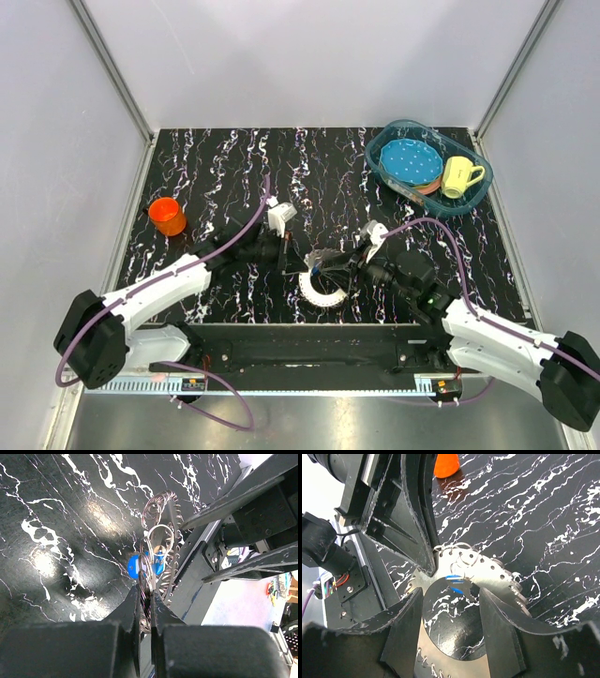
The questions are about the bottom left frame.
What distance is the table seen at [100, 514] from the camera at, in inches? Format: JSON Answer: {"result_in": 10.5}
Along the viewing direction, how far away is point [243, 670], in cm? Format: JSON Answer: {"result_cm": 3.0}
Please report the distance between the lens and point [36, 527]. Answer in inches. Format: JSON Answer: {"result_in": 8.5}
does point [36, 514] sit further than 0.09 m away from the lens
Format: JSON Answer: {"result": true}
